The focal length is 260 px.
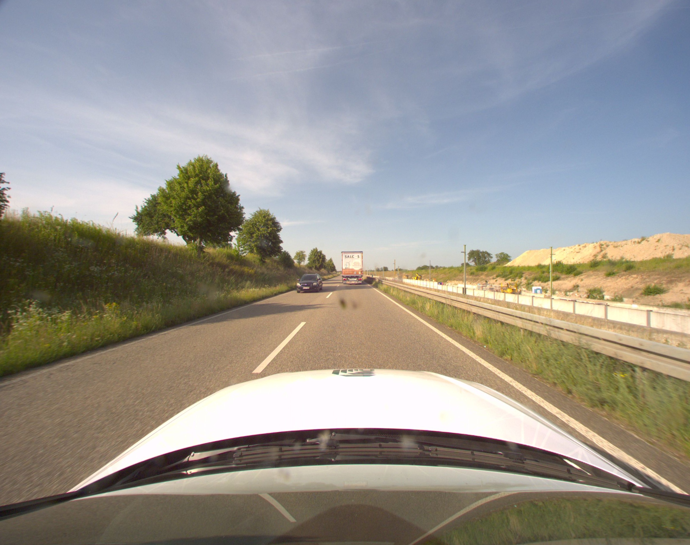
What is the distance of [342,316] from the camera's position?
30.0 ft

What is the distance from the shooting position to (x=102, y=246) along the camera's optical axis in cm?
1262

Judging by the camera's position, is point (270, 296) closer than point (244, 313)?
No

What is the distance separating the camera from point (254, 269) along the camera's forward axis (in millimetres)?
27427

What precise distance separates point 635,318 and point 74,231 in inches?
1232

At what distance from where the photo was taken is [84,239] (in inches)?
480

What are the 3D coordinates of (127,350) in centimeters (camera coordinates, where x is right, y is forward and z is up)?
(-476, 552, -167)

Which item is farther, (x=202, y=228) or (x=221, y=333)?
(x=202, y=228)

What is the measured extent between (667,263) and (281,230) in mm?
60371

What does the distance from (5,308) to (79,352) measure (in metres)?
4.08

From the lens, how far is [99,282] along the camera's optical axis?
9931 mm

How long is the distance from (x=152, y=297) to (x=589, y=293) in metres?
61.6

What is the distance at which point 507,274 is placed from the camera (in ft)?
251

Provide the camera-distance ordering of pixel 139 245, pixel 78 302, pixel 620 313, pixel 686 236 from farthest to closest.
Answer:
pixel 686 236 > pixel 620 313 > pixel 139 245 > pixel 78 302

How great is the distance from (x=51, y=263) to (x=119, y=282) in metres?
2.20

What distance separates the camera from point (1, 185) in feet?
25.8

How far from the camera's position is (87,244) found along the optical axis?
12.1 metres

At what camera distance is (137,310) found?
769 cm

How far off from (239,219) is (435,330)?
18.5m

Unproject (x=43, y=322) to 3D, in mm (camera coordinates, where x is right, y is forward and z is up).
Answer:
(-6932, 5846, -1146)

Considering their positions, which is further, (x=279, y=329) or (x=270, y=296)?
(x=270, y=296)

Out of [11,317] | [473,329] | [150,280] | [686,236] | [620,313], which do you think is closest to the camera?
[473,329]

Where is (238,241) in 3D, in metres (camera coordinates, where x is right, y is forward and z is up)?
(-12.09, 28.06, 3.17)
